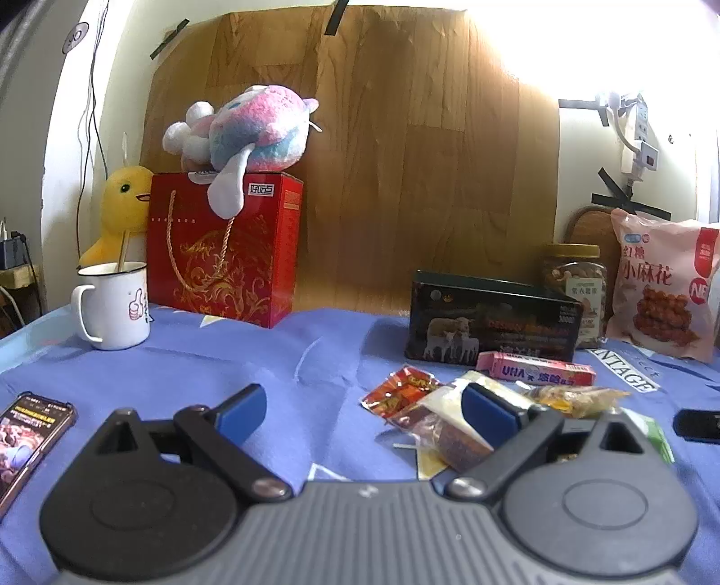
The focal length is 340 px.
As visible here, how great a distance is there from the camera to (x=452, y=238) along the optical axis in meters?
0.509

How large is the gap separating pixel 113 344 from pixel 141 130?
0.462m

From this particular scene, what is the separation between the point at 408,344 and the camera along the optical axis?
1.194 ft

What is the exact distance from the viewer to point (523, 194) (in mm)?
482

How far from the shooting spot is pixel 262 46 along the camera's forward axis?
425mm

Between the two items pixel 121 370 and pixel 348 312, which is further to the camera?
pixel 348 312

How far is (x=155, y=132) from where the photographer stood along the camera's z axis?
47.1cm

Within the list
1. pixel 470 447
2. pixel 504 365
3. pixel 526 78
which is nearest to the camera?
pixel 470 447

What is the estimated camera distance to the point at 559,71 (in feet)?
1.358

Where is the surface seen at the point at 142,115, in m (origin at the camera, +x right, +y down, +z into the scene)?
(-0.444, -0.381, 0.463)

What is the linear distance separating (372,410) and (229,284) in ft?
0.874

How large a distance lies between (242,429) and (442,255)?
0.458m

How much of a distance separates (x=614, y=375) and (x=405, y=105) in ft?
1.595

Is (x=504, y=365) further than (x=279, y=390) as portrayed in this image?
Yes

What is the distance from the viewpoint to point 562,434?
0.079m

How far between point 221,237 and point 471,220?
1.208 feet

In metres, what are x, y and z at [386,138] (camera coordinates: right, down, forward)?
(0.027, -0.262, 0.467)

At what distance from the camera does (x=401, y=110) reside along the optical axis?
0.451 metres

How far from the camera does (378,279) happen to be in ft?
1.745

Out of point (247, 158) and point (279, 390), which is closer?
point (279, 390)

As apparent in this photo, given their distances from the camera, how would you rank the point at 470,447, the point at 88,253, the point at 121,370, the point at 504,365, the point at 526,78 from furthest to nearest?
the point at 526,78
the point at 88,253
the point at 504,365
the point at 121,370
the point at 470,447

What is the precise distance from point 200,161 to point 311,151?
0.583 feet

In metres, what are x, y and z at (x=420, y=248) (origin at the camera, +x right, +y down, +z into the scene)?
(0.081, -0.096, 0.516)
